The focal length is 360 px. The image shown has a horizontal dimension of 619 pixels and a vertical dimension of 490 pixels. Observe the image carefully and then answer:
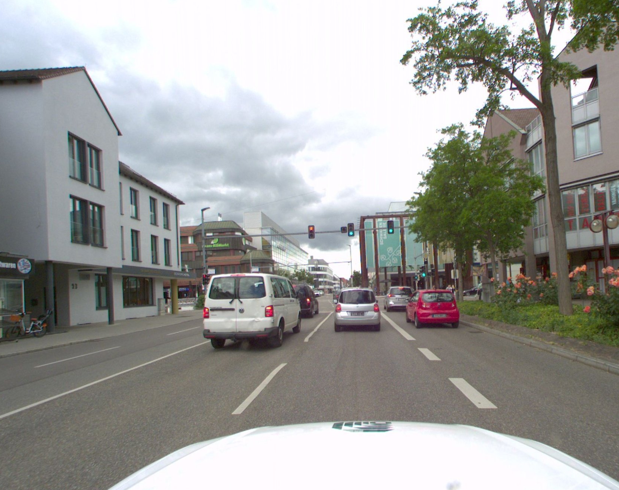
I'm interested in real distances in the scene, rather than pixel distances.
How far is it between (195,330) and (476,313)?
40.2 ft

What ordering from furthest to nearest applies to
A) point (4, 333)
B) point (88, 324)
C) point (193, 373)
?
point (88, 324)
point (4, 333)
point (193, 373)

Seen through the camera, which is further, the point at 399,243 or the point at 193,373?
the point at 399,243

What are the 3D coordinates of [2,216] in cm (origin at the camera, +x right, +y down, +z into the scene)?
(-1376, -111, 1876)

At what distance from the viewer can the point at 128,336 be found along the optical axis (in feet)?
55.6

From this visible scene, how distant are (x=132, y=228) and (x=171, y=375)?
2520 centimetres

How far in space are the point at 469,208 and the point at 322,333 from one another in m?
8.40

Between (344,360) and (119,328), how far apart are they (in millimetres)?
17156

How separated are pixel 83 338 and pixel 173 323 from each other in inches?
266

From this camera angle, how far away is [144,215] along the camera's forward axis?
103 ft

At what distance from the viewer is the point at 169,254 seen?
34.6m

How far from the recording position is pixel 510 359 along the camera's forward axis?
265 inches

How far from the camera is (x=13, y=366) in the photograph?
9.82 meters

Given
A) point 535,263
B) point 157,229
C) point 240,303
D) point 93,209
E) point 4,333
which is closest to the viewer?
point 240,303

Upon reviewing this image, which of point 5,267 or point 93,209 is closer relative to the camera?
point 5,267

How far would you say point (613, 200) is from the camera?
743 inches

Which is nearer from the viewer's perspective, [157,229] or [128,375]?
[128,375]

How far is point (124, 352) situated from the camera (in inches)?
425

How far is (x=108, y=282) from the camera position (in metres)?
26.4

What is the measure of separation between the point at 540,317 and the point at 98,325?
23.2 m

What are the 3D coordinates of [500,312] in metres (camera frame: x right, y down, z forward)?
(7.10, 2.44, 12.40)

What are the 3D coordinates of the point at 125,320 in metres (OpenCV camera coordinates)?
(-12.71, 5.37, 26.98)

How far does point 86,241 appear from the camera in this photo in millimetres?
20926
